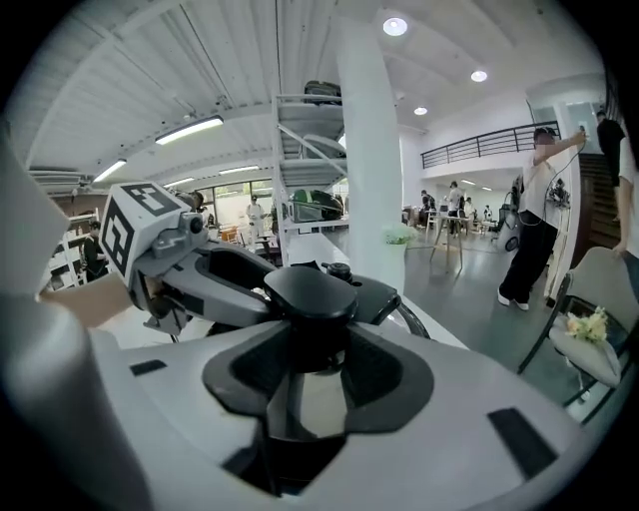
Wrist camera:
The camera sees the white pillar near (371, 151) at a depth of 677 mm.
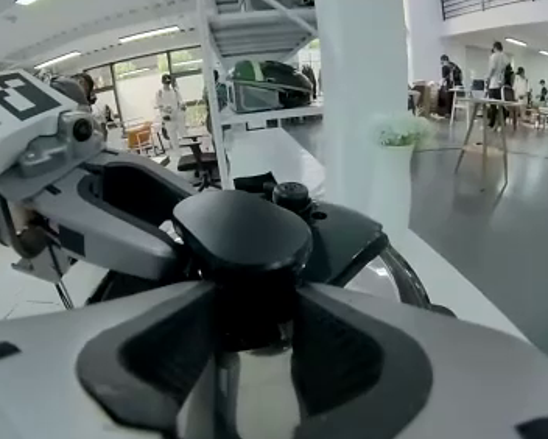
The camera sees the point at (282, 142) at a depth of 2085 mm.
